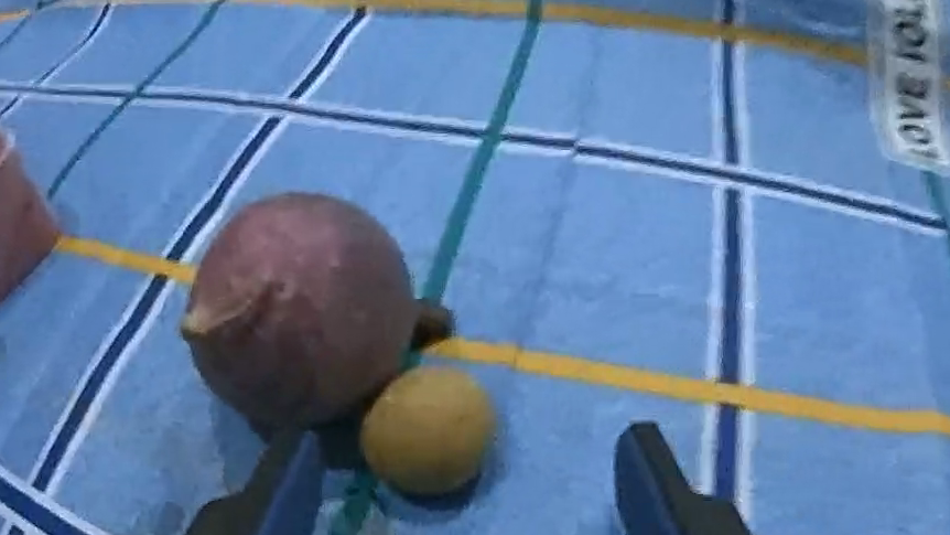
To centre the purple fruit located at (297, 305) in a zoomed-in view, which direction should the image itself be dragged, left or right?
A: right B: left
A
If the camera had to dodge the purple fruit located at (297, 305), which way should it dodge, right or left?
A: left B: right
B
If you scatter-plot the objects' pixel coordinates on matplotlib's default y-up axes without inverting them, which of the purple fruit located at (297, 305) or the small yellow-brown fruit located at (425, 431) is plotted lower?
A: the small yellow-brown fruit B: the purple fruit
B
